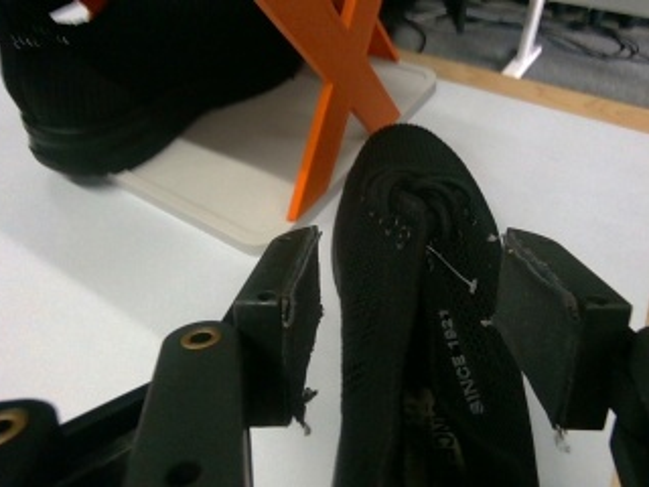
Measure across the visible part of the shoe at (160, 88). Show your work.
True size ≈ 19.4 cm
Opposite edges: (7, 88), (270, 88)
Size in the image = 270 - 7 = 263 px
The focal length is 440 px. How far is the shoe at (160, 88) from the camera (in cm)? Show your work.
Distance from the camera = focal length * true size / size in the image = 440 * 19.4 / 263 = 32.5 cm
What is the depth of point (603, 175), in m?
0.332
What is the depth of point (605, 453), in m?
0.207
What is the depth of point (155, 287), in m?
0.277
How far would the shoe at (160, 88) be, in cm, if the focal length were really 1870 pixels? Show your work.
Distance from the camera = focal length * true size / size in the image = 1870 * 19.4 / 263 = 137.9 cm
